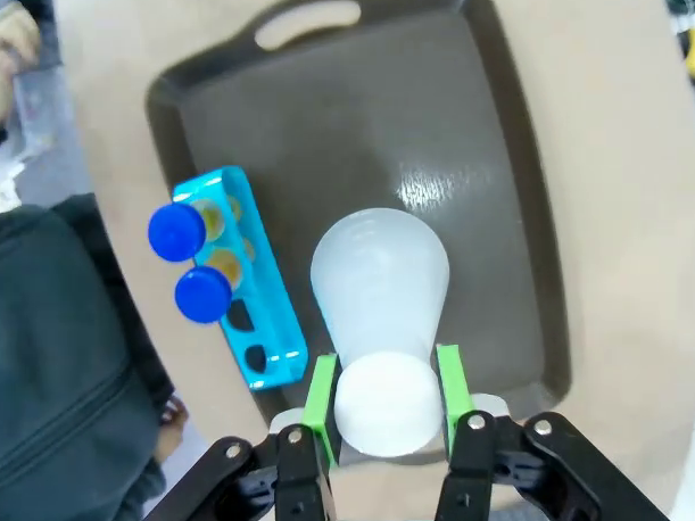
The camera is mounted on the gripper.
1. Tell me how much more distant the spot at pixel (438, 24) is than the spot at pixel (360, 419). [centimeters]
16.5 centimeters.
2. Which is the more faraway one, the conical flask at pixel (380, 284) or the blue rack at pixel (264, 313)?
The blue rack.
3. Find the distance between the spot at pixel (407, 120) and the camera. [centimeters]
31.1 centimeters.
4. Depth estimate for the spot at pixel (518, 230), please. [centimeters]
32.9 centimeters.
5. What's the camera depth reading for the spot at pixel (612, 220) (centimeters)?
32.8 centimeters.
